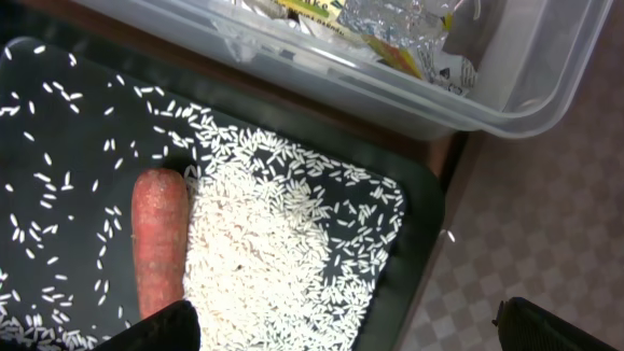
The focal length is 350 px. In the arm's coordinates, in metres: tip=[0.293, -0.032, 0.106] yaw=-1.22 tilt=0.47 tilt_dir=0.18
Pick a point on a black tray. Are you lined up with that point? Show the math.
Black tray: pixel (24, 23)
Spot straight below the gripper: (328, 253)
Error right in the picture: about -0.170 m
Error up in the picture: about 0.129 m
Picture right, in the arm's axes = (cos(yaw), sin(yaw)) = (cos(-1.22), sin(-1.22)) = (0.344, -0.939)
Picture up, in the arm's axes = (-sin(yaw), cos(yaw)) = (0.939, 0.344)
Move = error right * picture right + error up * picture up = -0.170 * (0.344, -0.939) + 0.129 * (0.939, 0.344) = (0.063, 0.204) m
Goal = tip + move = (0.293, -0.032) + (0.063, 0.204) = (0.356, 0.172) m
Length of the move = sqrt(0.063^2 + 0.204^2) = 0.214 m
Lined up (within 0.02 m)? 0.214 >= 0.02, so no
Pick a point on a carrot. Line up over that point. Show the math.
Carrot: pixel (161, 195)
Spot straight below the gripper: (328, 253)
Error right in the picture: about -0.086 m
Error up in the picture: about 0.033 m
Picture right, in the arm's axes = (cos(yaw), sin(yaw)) = (cos(-1.22), sin(-1.22)) = (0.344, -0.939)
Picture up, in the arm's axes = (-sin(yaw), cos(yaw)) = (0.939, 0.344)
Move = error right * picture right + error up * picture up = -0.086 * (0.344, -0.939) + 0.033 * (0.939, 0.344) = (0.001, 0.092) m
Goal = tip + move = (0.293, -0.032) + (0.001, 0.092) = (0.294, 0.060) m
Length of the move = sqrt(0.001^2 + 0.092^2) = 0.092 m
Lined up before the move (within 0.02 m)? 0.092 >= 0.02, so no
